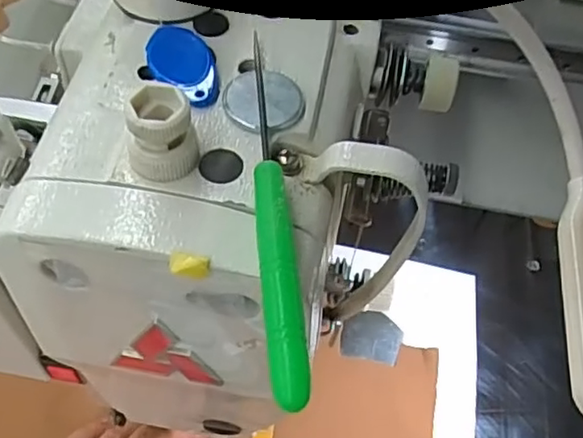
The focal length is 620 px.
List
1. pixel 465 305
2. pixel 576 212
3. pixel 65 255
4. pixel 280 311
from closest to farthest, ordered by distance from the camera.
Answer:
1. pixel 280 311
2. pixel 65 255
3. pixel 576 212
4. pixel 465 305

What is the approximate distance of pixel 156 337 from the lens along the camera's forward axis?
198 mm

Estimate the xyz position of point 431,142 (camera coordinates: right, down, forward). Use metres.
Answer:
(0.123, -0.067, 0.548)

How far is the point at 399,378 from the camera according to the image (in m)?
0.41

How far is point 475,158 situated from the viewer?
537 millimetres

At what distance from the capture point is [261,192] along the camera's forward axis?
6.57 inches

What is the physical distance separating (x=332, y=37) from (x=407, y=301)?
0.903 ft

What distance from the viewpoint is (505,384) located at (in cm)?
42.2

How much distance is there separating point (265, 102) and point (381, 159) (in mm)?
39

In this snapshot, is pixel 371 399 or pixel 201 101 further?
pixel 371 399

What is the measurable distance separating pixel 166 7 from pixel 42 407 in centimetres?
28.7

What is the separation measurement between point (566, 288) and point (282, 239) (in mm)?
161

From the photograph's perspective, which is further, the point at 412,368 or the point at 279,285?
the point at 412,368

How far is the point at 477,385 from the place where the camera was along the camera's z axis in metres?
0.42

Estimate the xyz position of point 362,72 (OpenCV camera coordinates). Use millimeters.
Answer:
(25, -53, 223)

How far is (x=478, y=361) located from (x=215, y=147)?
316 millimetres

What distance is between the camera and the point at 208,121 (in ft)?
0.61

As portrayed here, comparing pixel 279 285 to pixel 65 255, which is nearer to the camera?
pixel 279 285

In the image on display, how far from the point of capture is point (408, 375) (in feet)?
1.37

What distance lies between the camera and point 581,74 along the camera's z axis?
21.27 inches

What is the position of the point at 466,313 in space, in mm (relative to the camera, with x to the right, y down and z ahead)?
(125, 68, 447)

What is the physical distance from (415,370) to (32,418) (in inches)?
9.72

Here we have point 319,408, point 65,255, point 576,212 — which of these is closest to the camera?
point 65,255
